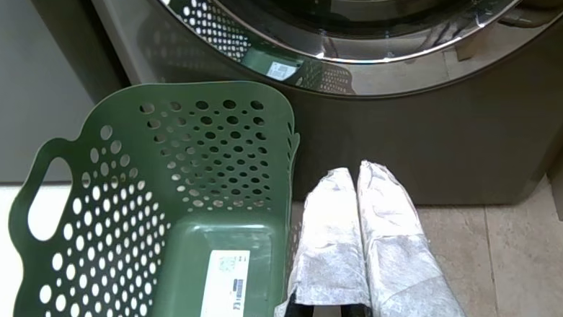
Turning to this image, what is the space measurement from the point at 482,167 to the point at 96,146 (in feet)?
1.89

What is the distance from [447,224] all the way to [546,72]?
13.31 inches

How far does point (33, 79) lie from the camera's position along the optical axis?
2.432ft

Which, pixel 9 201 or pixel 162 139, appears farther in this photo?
pixel 9 201

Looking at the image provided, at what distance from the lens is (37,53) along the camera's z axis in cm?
70.0

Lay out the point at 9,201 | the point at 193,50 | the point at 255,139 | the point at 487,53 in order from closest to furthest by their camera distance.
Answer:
the point at 487,53 < the point at 193,50 < the point at 255,139 < the point at 9,201

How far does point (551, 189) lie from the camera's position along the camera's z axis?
32.45 inches

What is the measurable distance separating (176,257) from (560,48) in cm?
66.8

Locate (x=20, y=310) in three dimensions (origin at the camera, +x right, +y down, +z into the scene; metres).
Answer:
(-0.262, 0.154, 0.477)

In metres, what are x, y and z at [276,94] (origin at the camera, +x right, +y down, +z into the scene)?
(-0.005, -0.085, 0.638)

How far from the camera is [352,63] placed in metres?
0.58

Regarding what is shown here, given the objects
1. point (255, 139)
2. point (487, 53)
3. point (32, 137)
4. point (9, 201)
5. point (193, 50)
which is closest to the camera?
point (487, 53)

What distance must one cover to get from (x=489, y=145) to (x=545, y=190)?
0.24 metres

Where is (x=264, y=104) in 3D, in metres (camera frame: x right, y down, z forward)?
(-0.021, -0.075, 0.663)

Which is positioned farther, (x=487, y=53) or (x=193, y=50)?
(x=193, y=50)

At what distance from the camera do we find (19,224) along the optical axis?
1.625ft

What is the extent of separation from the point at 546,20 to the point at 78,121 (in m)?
0.70

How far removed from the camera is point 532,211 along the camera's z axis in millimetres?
813

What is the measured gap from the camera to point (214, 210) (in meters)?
0.85

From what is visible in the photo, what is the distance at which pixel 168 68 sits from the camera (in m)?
0.67

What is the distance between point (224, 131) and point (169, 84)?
0.344ft

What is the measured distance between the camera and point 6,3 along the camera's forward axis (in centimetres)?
63.9
